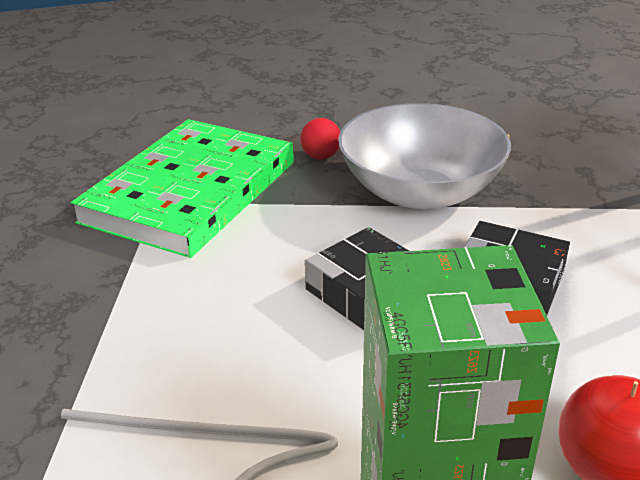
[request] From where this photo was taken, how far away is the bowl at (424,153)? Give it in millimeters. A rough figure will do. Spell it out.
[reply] Eight hundred fifteen millimetres.
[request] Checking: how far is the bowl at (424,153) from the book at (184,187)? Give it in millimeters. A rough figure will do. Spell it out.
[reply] Two hundred forty-nine millimetres.
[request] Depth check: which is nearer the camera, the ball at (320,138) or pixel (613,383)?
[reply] Pixel (613,383).
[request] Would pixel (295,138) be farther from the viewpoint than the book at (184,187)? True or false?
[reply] True.
